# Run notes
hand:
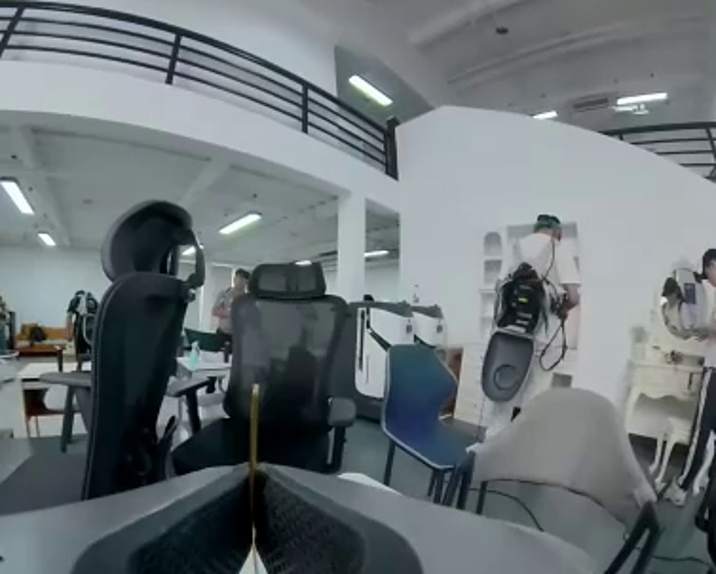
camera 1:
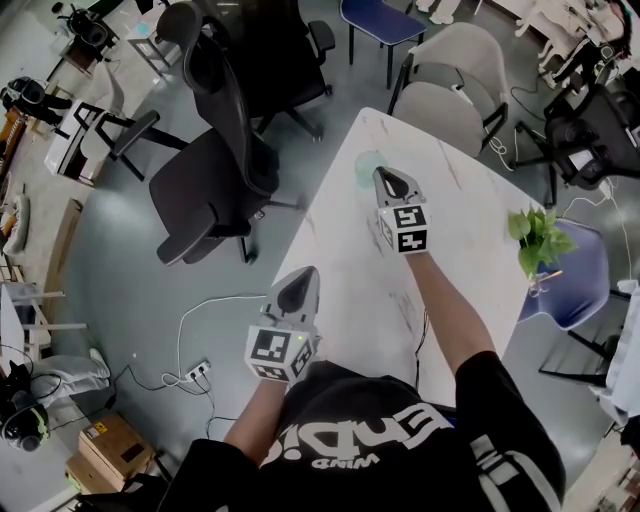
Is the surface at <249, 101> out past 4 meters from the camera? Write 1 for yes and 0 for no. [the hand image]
0
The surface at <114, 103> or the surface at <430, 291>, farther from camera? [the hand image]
The surface at <430, 291>
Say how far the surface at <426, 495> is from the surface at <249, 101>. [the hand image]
3.51 meters
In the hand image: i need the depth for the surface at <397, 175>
3.97 meters
